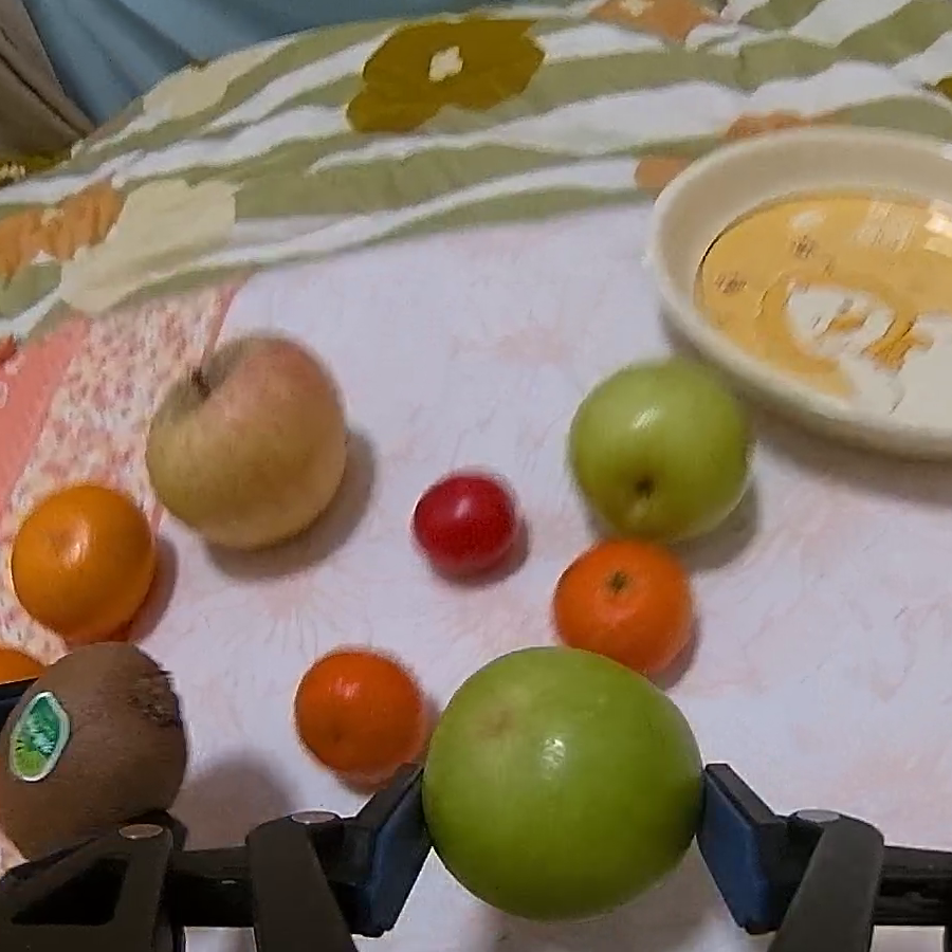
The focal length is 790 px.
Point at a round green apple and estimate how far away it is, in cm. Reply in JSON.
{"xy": [561, 771], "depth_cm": 11.4}
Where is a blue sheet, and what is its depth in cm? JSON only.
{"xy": [121, 16], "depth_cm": 104.3}
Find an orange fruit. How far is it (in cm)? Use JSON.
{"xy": [85, 547], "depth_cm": 23.8}
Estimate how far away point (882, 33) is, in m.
0.776
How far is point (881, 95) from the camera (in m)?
0.656
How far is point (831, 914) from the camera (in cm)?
7.3
